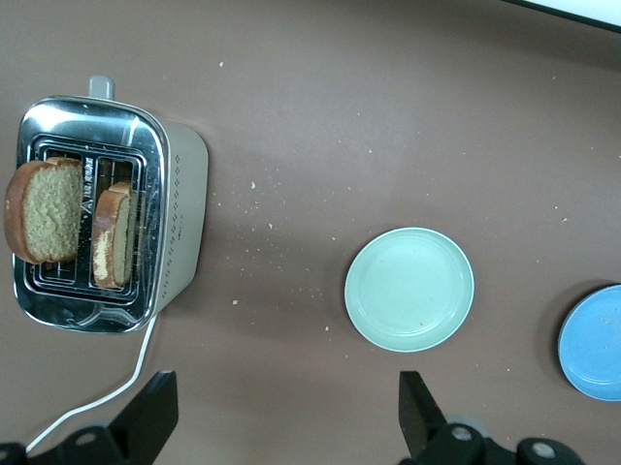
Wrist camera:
Q1. A puck slides from the toaster horizontally toward the right border of the image. Will it go over the image's central vertical line?
A1. Yes

Q2. Is the left half of the image free of the toaster?
A2. No

